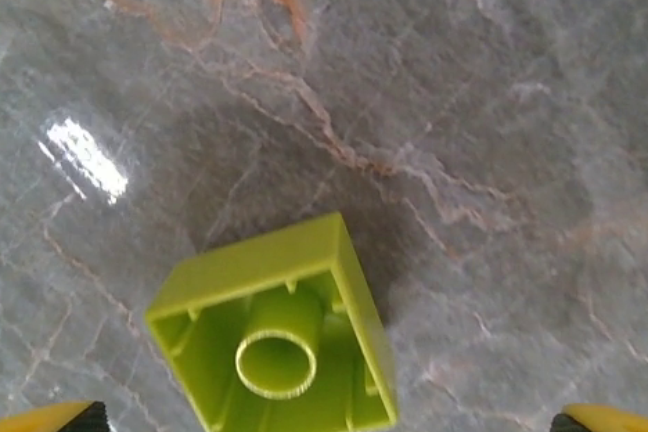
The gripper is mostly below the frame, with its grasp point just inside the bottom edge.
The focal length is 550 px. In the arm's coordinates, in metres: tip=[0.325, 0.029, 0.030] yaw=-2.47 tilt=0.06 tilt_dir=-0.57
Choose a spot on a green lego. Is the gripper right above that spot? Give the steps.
Green lego: at (265, 323)
Going straight down, the gripper lands at: (328, 428)
Offset right in the picture ≈ -0.010 m
Offset up in the picture ≈ 0.021 m
Picture right, in the arm's axes = (cos(yaw), sin(yaw)) = (cos(-2.47), sin(-2.47)) = (-0.783, -0.622)
Picture up, in the arm's axes = (-sin(yaw), cos(yaw)) = (0.622, -0.783)
Move = offset right × picture right + offset up × picture up = -0.010 × (-0.783, -0.622) + 0.021 × (0.622, -0.783) = (0.021, -0.010) m
New position = tip + move = (0.325, 0.029) + (0.021, -0.010) = (0.346, 0.019) m
Length of the move = √(0.021² + (-0.010)²) = 0.023 m
Lined up (within 0.02 m)? 0.023 ≥ 0.02, so no
